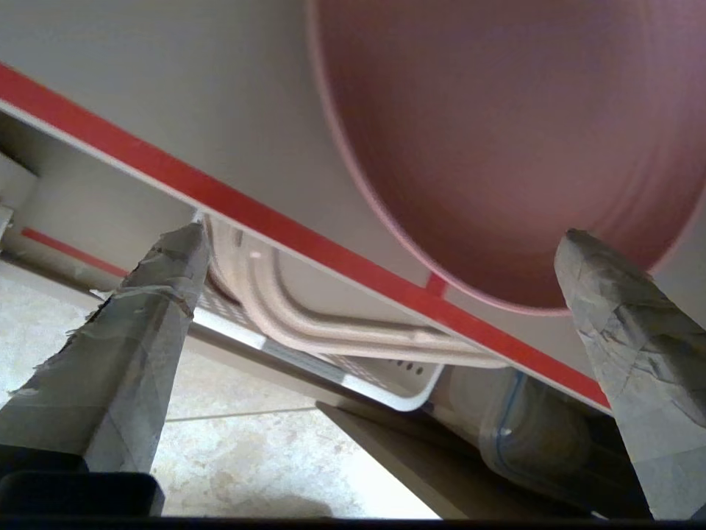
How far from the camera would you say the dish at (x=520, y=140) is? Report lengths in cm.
about 20.6 cm

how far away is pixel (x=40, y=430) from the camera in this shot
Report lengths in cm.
about 6.9 cm

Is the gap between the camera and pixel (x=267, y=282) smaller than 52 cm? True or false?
true

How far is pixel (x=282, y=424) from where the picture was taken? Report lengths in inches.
about 26.9 in

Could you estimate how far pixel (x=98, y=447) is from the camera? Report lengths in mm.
about 71 mm

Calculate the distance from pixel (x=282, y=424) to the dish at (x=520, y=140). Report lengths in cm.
about 58.1 cm

